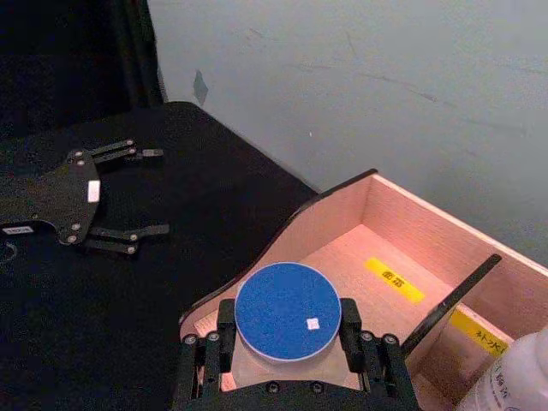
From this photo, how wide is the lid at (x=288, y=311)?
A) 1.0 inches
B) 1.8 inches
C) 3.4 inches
B

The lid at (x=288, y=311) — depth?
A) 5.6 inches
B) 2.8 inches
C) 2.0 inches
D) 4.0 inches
A

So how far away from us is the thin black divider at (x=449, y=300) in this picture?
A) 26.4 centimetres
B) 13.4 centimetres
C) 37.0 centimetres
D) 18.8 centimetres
D

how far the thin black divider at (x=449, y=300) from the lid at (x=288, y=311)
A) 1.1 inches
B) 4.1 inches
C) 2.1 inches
B

